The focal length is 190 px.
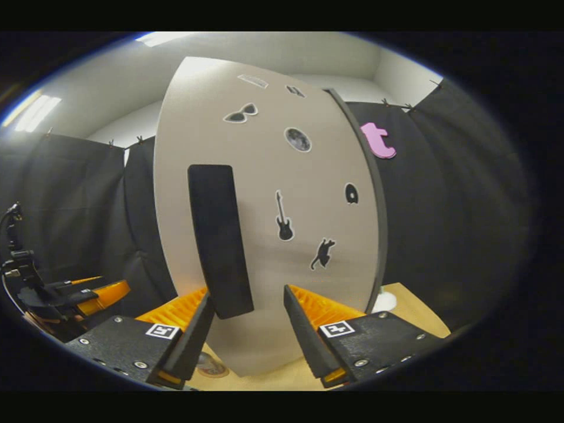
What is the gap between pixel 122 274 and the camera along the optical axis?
0.620 m

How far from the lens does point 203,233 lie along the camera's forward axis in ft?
0.378

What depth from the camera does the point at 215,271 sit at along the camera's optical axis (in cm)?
11.9

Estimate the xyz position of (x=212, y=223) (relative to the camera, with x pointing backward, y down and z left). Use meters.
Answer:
(-0.120, 0.009, 0.046)

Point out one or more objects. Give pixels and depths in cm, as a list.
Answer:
- black handle [220,241]: 12.2 cm

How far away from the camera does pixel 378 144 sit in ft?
2.773

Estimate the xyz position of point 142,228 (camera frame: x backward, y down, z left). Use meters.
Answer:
(-0.758, 0.099, 0.702)

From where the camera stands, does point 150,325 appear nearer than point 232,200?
Yes

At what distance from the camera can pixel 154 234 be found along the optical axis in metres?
0.791

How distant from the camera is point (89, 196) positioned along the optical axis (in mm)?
562

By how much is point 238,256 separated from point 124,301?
3.315ft

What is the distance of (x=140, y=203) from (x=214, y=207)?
92.8cm

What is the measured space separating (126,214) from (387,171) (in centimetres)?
135.1

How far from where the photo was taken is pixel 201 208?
0.116 m

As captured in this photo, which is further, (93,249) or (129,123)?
(129,123)

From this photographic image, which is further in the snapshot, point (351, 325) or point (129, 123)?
point (129, 123)

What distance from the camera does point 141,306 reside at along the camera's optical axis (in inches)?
25.13

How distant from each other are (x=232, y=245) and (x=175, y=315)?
0.068 m
